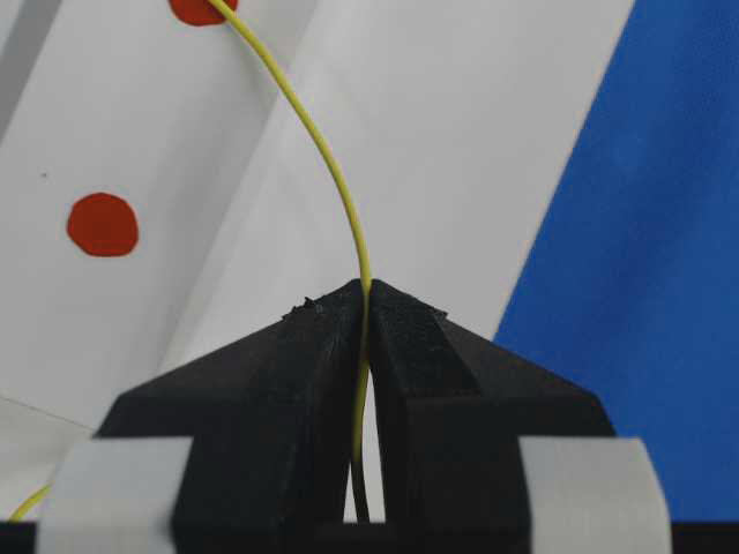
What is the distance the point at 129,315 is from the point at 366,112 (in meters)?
0.08

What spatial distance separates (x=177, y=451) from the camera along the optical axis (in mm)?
70

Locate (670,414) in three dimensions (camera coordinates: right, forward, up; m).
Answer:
(0.104, 0.244, -0.048)

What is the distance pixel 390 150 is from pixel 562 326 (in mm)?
81

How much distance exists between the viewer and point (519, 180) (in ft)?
0.70

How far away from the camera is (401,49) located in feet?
0.66

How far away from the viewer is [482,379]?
8.9 centimetres

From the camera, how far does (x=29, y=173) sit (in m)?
0.17

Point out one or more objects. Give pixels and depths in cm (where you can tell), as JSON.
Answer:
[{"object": "white board", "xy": [462, 139], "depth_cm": 20.9}, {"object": "solder", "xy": [329, 173]}]

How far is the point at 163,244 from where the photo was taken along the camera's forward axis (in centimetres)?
18.1

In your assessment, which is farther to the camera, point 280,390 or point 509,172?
point 509,172

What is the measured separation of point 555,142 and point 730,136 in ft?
0.21

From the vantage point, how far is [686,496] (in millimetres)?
247

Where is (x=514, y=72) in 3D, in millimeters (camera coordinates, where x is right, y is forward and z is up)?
(45, 209, 57)

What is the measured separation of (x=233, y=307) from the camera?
20.4 cm

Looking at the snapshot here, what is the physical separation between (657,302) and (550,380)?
0.17 meters

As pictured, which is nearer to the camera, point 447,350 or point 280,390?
point 280,390
